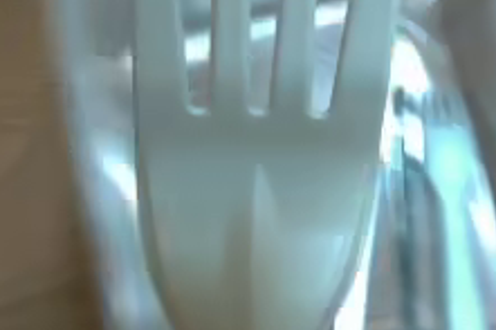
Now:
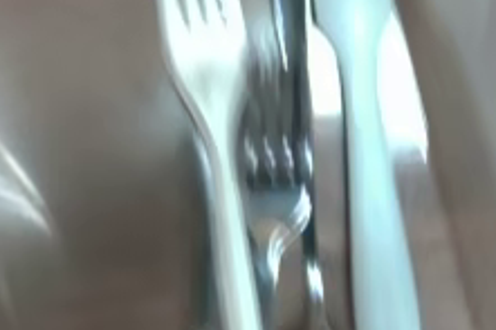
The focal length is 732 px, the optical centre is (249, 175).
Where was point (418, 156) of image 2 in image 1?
[493, 262]
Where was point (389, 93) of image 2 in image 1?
[473, 217]
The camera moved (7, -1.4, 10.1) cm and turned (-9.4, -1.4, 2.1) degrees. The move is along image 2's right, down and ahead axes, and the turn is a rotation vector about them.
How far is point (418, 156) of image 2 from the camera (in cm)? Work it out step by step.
Match in image 1: (493, 262)
Lens distortion: small
With the camera's turn undone = (493, 262) rotated by (9.4, 1.4, -2.1) degrees = (513, 132)
Disparity in x = 513 − 418 = 95 px
Pixels from centre = 513 − 249 = 264 px
Depth = (focal length × move right − pixels from centre × move ahead) / disparity = (732 × 7 − 264 × 10.1) / 95 = (5124 − 2666.4) / 95 = 2457.6 / 95 = 25.9 cm
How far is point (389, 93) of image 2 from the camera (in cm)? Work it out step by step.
Match in image 1: (473, 217)
Lens distortion: small
With the camera's turn undone = (473, 217) rotated by (9.4, 1.4, -2.1) degrees = (493, 88)
Disparity in x = 493 − 389 = 104 px
Pixels from centre = 493 − 249 = 244 px
Depth = (focal length × move right − pixels from centre × move ahead) / disparity = (732 × 7 − 244 × 10.1) / 104 = (5124 − 2464.4) / 104 = 2659.6 / 104 = 25.6 cm
